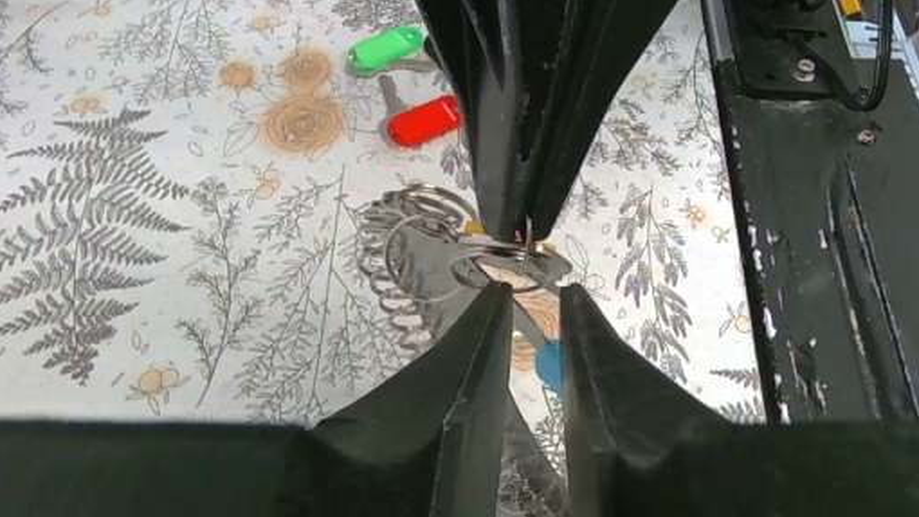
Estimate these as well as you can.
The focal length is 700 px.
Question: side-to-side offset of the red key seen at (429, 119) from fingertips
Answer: Approximately 60 mm left.

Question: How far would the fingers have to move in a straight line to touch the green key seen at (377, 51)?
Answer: I estimate 299 mm.

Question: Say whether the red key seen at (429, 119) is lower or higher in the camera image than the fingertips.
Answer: In the camera image, the red key seen at (429, 119) appears higher than the fingertips.

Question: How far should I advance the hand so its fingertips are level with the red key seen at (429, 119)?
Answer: 201 mm from the fingertips.

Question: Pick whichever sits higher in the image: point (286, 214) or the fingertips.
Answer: Point (286, 214) is higher in the image.

